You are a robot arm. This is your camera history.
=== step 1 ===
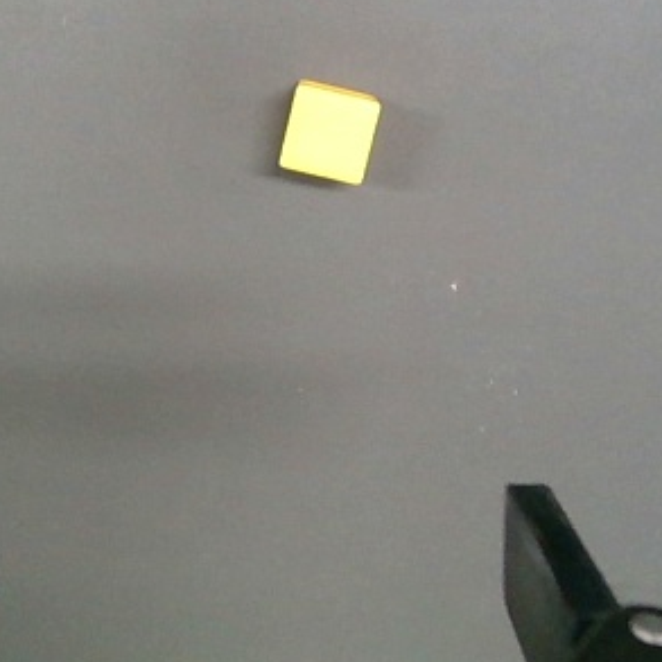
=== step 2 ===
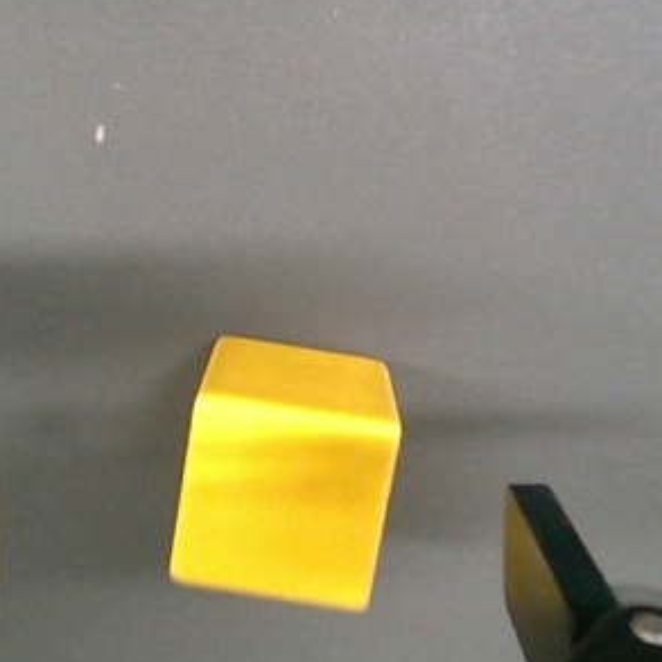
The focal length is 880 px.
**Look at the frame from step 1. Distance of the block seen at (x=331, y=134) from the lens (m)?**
roughly 0.515 metres

